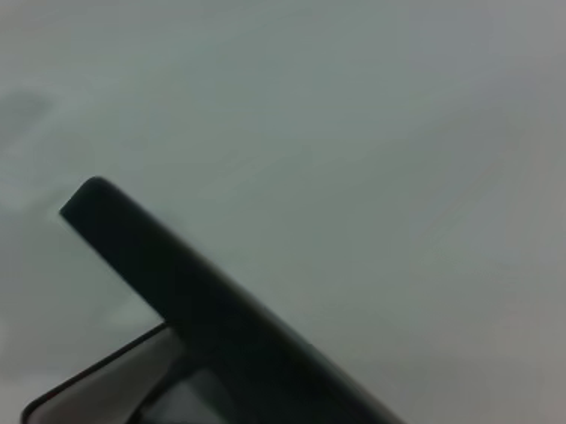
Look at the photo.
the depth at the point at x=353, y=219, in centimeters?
37 cm
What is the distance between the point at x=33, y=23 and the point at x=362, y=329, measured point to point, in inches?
15 in
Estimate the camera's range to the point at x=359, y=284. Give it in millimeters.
338 mm
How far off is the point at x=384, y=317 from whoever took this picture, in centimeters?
32 cm
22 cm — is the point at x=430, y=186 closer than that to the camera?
no
